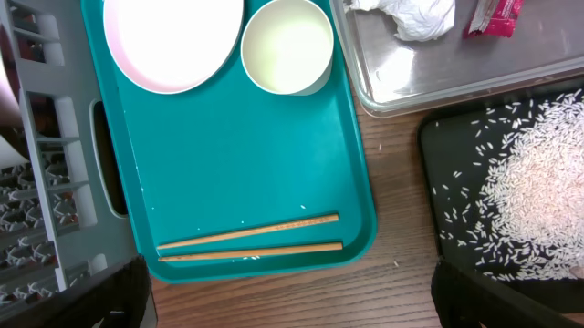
Question: Measuring the gap starting at the gripper and ending at the tissue, which direction would the ruler point, from the camera's view, right or left? Return JSON.
Answer: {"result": "right"}

Question: Looking at this photo directly, which side of the picture is the red wrapper on, right or left? Return JSON.
Answer: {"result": "right"}

Question: If this picture were rotated 180 degrees, would the red wrapper end up to the left or right of the white cup? Return JSON.
Answer: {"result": "left"}

Question: After spinning the image half a turn, is the pink plate at (x=171, y=36) on the left-hand side? Return JSON.
Answer: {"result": "no"}

Question: Splitting the image with a vertical line between the white cup and the tissue, is the tissue in the left or right part? Return JSON.
Answer: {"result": "right"}

